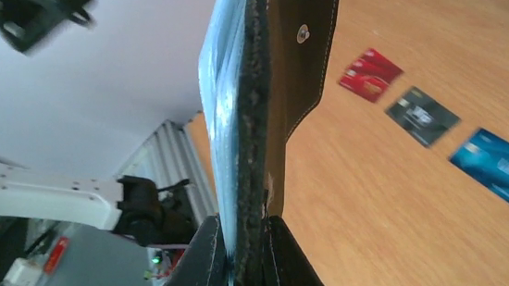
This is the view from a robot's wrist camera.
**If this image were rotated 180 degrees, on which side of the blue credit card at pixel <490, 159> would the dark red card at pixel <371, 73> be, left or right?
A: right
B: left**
A

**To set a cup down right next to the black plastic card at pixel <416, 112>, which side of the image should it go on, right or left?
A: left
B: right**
B

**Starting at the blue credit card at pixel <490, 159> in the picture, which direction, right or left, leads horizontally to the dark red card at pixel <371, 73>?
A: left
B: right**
A

